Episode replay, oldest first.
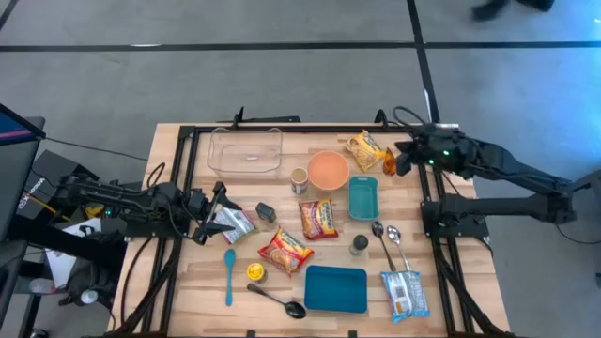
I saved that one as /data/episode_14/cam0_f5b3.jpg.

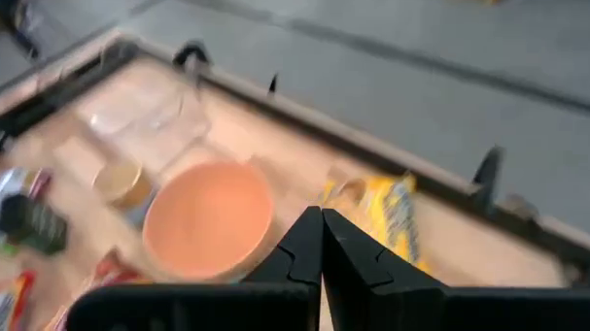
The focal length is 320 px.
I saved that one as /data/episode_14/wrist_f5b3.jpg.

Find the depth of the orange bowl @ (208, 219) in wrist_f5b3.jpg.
Depth: 0.418 metres.
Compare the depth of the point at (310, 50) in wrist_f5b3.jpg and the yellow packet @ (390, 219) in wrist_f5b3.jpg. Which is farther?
The point at (310, 50) in wrist_f5b3.jpg is deeper.
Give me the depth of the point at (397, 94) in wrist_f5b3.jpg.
1.799 metres.
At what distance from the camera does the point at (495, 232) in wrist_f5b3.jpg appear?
It's roughly 0.375 metres from the lens.
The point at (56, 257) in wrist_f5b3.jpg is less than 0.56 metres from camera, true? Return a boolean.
true
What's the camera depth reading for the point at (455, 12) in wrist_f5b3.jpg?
Around 2.227 metres.
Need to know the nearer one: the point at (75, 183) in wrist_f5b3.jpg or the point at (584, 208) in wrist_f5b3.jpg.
The point at (75, 183) in wrist_f5b3.jpg is nearer.
